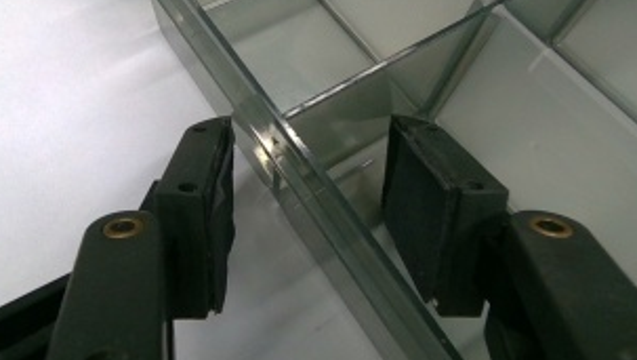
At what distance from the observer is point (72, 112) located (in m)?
0.115

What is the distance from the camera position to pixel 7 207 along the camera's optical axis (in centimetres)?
10.3

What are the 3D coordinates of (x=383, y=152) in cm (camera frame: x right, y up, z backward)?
(1.6, 0.7, -11.5)

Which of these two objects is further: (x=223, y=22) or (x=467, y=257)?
(x=223, y=22)

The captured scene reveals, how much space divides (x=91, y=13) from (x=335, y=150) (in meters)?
0.088

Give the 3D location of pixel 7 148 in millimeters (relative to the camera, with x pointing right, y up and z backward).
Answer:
(-79, 8, -109)

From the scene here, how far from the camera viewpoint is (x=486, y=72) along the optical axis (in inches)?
3.82

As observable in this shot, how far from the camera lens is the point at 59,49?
122mm

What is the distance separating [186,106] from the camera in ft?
0.391

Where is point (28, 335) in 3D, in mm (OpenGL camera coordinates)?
(-39, -21, -59)

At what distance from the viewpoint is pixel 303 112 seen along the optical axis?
7.5 centimetres

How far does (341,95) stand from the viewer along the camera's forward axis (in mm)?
79

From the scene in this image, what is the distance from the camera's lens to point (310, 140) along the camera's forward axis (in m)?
0.087

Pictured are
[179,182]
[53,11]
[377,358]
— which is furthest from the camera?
[53,11]

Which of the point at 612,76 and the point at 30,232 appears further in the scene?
the point at 612,76

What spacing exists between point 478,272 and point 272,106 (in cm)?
4.2

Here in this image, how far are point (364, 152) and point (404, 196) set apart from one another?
0.090 feet

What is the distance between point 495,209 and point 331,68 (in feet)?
0.230

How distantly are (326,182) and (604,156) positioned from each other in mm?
53

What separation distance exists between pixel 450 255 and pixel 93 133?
0.091m

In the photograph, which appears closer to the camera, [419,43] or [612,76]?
[419,43]

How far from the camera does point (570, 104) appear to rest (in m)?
0.085

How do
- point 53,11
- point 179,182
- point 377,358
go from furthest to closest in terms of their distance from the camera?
point 53,11, point 377,358, point 179,182
